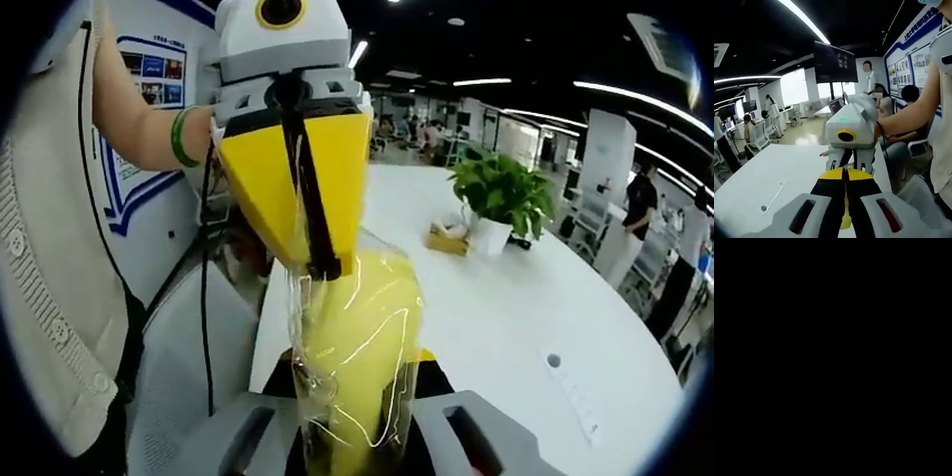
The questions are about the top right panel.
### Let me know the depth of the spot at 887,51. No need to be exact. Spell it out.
ten feet

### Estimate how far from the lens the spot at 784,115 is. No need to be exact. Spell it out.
fifteen feet

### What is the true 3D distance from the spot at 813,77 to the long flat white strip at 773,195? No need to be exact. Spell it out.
seventeen feet

